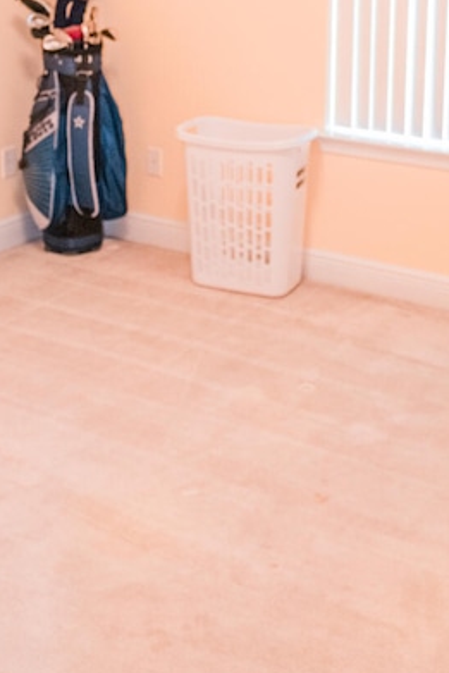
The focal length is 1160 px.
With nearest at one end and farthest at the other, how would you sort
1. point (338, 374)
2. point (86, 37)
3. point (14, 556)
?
point (14, 556), point (338, 374), point (86, 37)

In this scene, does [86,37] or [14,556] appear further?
[86,37]

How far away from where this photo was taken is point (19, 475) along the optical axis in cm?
292

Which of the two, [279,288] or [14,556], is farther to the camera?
[279,288]

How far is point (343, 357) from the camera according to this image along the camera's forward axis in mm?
3599

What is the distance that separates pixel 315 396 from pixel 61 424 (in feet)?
2.36

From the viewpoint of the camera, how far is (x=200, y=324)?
12.6ft

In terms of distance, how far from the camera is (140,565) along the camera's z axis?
8.49 feet

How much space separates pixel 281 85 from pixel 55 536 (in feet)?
6.60

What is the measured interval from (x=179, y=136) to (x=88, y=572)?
185 cm

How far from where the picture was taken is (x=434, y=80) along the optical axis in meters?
3.74

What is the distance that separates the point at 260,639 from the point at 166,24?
259 centimetres

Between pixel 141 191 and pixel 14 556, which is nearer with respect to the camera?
pixel 14 556

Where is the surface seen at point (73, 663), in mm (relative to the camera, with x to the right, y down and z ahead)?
(-286, 606, 2295)

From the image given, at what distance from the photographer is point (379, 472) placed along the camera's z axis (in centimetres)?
296

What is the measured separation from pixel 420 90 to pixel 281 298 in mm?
866

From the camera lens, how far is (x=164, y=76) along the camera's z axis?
14.2 feet

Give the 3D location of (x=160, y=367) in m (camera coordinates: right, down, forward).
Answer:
(-0.19, 0.09, 3.52)

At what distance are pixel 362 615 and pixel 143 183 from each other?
249cm

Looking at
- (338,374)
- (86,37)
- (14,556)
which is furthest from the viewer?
(86,37)

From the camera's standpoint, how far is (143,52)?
171 inches

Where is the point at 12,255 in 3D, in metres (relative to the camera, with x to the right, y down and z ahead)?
(-0.82, -0.32, 4.49)

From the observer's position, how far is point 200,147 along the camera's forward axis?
13.0 ft
